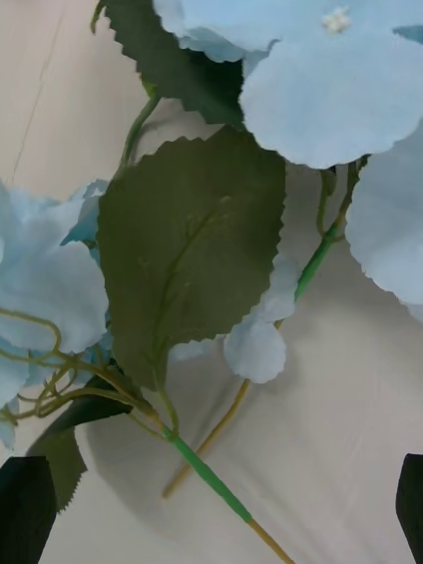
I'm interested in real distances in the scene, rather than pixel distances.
Point [257, 490] is how far from point [74, 364]?

~123 mm

I wonder if point [74, 364] is further away from the camera than point [17, 68].

Nope

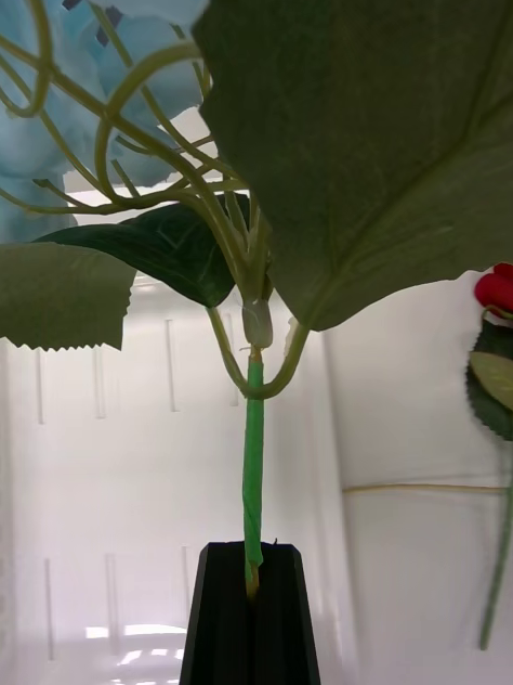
Point [88, 612] is how far from point [163, 320]?

~234 mm

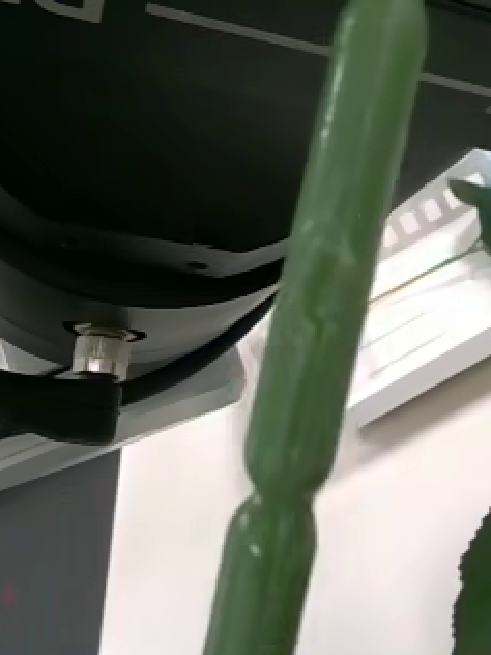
Point [220, 378] is how far from point [30, 299]?

~99 mm

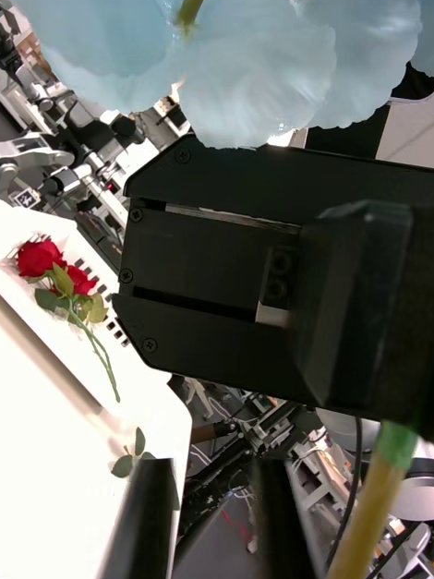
Point [44, 533] is how far from point [299, 421]?

~649 mm

